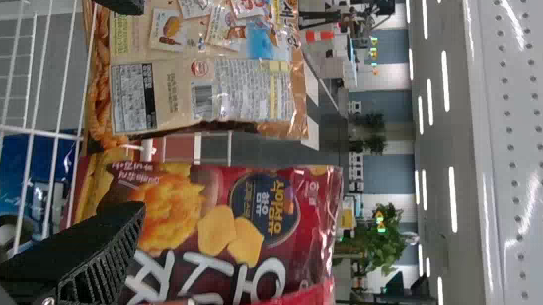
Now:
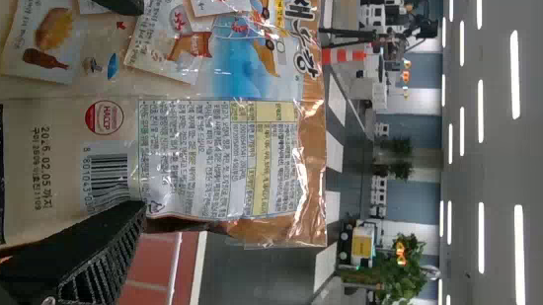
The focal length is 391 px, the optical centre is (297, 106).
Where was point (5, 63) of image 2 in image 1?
[151, 43]
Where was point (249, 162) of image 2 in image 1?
[267, 91]
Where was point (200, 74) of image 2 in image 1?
[241, 46]
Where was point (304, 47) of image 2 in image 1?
[291, 33]
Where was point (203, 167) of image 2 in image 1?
[246, 92]
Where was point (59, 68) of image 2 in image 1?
[176, 45]
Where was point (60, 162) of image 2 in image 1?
[180, 90]
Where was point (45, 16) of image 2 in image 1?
[167, 20]
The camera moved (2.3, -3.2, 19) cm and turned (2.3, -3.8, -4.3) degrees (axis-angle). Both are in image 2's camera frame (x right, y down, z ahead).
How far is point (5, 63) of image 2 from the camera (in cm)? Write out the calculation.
Match in image 1: (151, 43)
Lens distortion: small
With the camera's turn undone = (151, 43) rotated by (-2.3, 3.8, 4.3) degrees = (185, 51)
Disparity in x = 185 − 5 = 180 px
Pixels from centre = 185 − 297 = -112 px
Depth = (focal length × move right − pixels from centre × move ahead) / disparity = (391 × 2.3 − (-112) × 19) / 180 = (899.3 − (-2128)) / 180 = 3027.3 / 180 = 16.8 cm
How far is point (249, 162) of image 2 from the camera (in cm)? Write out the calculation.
Match in image 1: (267, 91)
Lens distortion: small
With the camera's turn undone = (267, 91) rotated by (-2.3, 3.8, 4.3) degrees = (294, 105)
Disparity in y = 105 − 162 = -57 px
Pixels from centre = 105 − 106 = -1 px
Depth = (focal length × move down − pixels from centre × move ahead) / disparity = (391 × (-3.2) − (-1) × 19) / (-57) = (-1251.2 − (-19)) / (-57) = -1232.2 / (-57) = 21.6 cm
